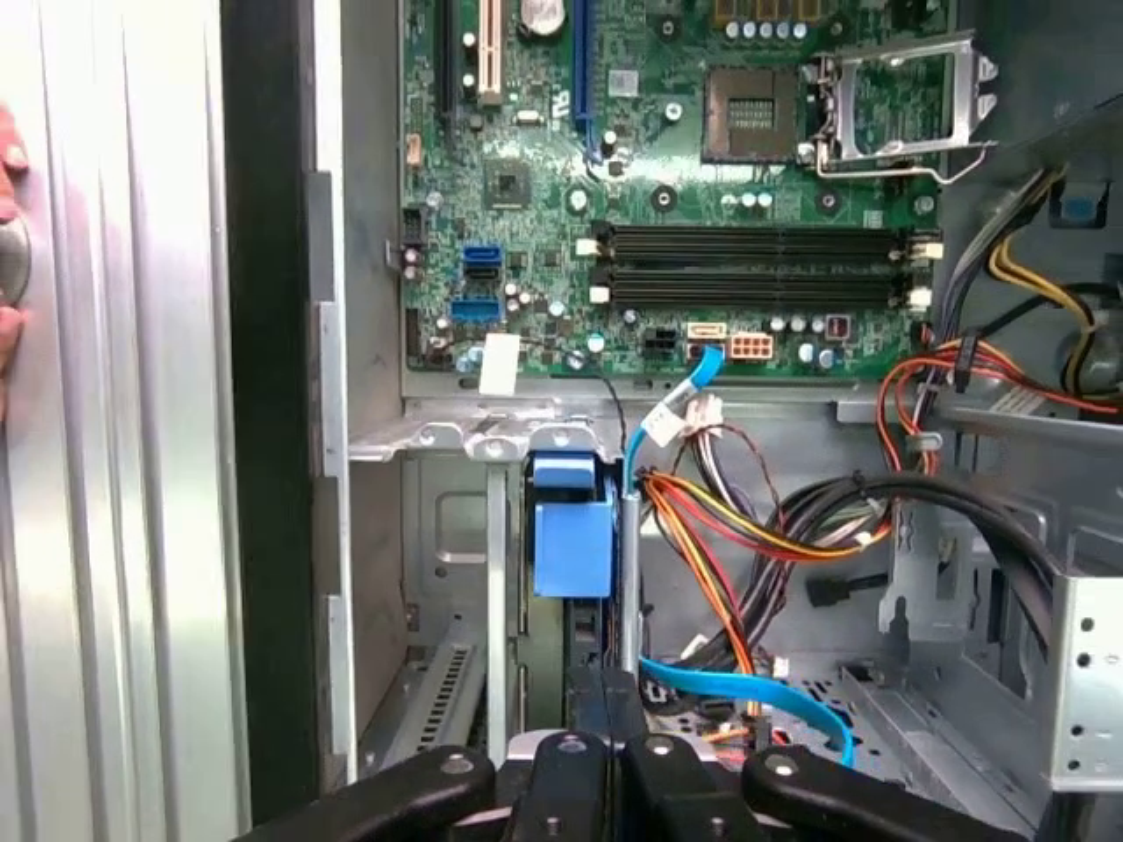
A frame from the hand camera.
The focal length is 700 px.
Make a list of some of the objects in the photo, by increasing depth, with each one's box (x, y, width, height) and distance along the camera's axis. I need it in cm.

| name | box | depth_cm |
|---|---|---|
| blue plastic latch | [532, 454, 65, 37] | 18.2 |
| silver metal panel | [325, 595, 28, 161] | 18.4 |
| silver metal panel | [1044, 577, 79, 216] | 18.6 |
| blue plastic latch | [533, 479, 83, 119] | 19.0 |
| silver metal panel | [486, 465, 25, 302] | 19.2 |
| silver metal panel | [619, 493, 23, 182] | 20.1 |
| silver metal panel | [905, 644, 143, 177] | 26.5 |
| silver metal panel | [835, 668, 200, 165] | 27.3 |
| silver metal panel | [377, 621, 109, 147] | 27.4 |
| silver metal panel | [879, 502, 93, 140] | 28.8 |
| silver metal panel | [349, 463, 58, 263] | 29.2 |
| black RAM slot | [433, 0, 27, 142] | 30.1 |
| metal CPU socket bracket | [816, 32, 182, 152] | 30.3 |
| black RAM slot | [593, 223, 314, 42] | 31.1 |
| black RAM slot | [611, 268, 294, 42] | 31.5 |
| green motherboard | [402, 0, 551, 379] | 31.5 |
| silver metal panel | [400, 456, 86, 191] | 34.5 |
| silver metal panel | [0, 0, 249, 842] | 36.6 |

